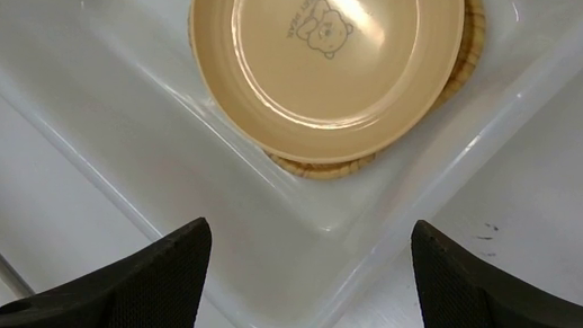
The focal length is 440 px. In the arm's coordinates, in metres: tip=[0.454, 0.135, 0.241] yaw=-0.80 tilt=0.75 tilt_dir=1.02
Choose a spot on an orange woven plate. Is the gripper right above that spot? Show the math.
Orange woven plate: pixel (472, 23)
Going straight down, the gripper lands at: (384, 156)
Offset right in the picture ~ 0.062 m
Offset up in the picture ~ 0.096 m
Picture right, in the arm's axes = (cos(yaw), sin(yaw)) = (cos(-0.80), sin(-0.80)) = (0.697, -0.717)
Picture up, in the arm's axes = (-sin(yaw), cos(yaw)) = (0.717, 0.697)
Move = offset right * picture right + offset up * picture up = 0.062 * (0.697, -0.717) + 0.096 * (0.717, 0.697) = (0.112, 0.022) m
New position = tip + move = (0.454, 0.135) + (0.112, 0.022) = (0.566, 0.157) m
Distance to move = sqrt(0.112**2 + 0.022**2) = 0.114 m
Lined up (within 0.02 m)? 0.114 >= 0.02, so no
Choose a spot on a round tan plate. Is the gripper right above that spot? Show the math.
Round tan plate: pixel (329, 17)
Going straight down, the gripper lands at: (384, 156)
Offset right in the picture ~ -0.039 m
Offset up in the picture ~ 0.106 m
Picture right, in the arm's axes = (cos(yaw), sin(yaw)) = (cos(-0.80), sin(-0.80)) = (0.697, -0.717)
Picture up, in the arm's axes = (-sin(yaw), cos(yaw)) = (0.717, 0.697)
Move = offset right * picture right + offset up * picture up = -0.039 * (0.697, -0.717) + 0.106 * (0.717, 0.697) = (0.049, 0.102) m
New position = tip + move = (0.454, 0.135) + (0.049, 0.102) = (0.503, 0.237) m
Distance to move = sqrt(0.049**2 + 0.102**2) = 0.113 m
Lined up (within 0.02 m)? 0.113 >= 0.02, so no
